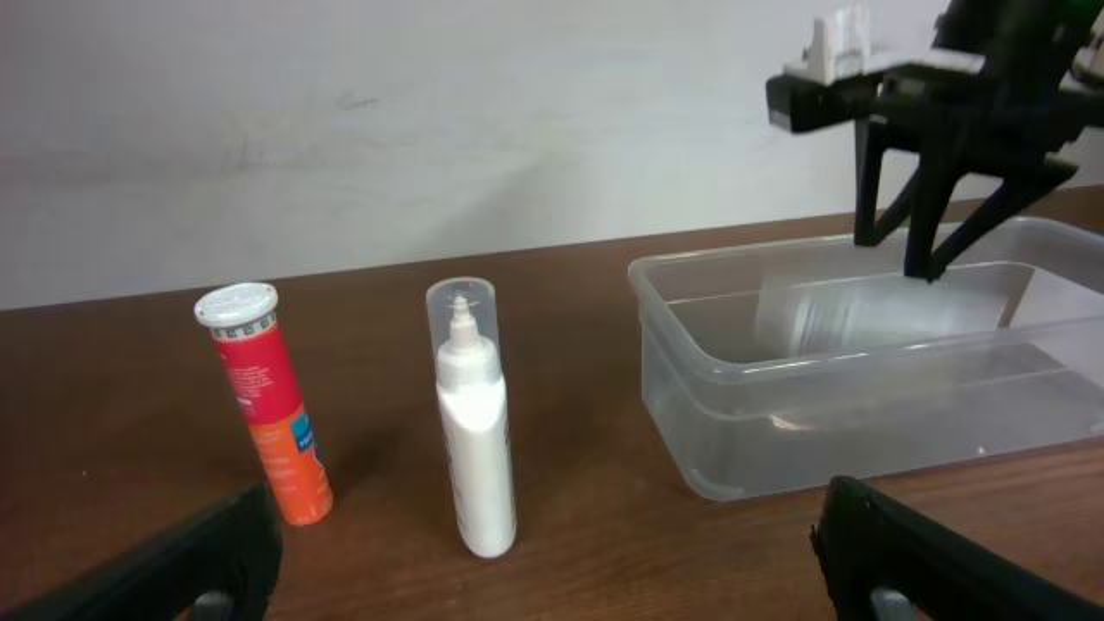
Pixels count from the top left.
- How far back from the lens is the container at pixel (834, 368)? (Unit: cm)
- 26.6 centimetres.
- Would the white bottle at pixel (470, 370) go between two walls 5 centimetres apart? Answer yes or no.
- Yes.
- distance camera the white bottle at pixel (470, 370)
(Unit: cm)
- 23.9 centimetres.
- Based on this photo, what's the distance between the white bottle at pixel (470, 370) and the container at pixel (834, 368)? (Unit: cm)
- 17.1 centimetres.
